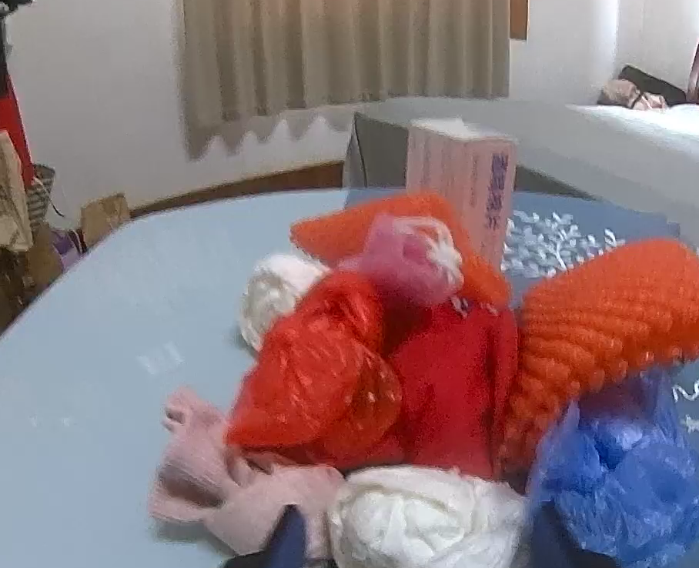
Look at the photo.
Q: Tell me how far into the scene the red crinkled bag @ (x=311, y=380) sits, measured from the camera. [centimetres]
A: 14.2 cm
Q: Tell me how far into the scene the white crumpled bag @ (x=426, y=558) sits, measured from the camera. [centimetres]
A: 9.4 cm
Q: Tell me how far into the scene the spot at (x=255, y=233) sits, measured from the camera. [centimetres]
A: 41.3 cm
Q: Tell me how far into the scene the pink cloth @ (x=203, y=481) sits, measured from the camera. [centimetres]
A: 13.3 cm
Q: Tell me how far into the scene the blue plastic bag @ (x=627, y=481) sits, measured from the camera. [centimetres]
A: 10.8 cm
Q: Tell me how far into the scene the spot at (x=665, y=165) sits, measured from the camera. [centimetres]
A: 87.5 cm
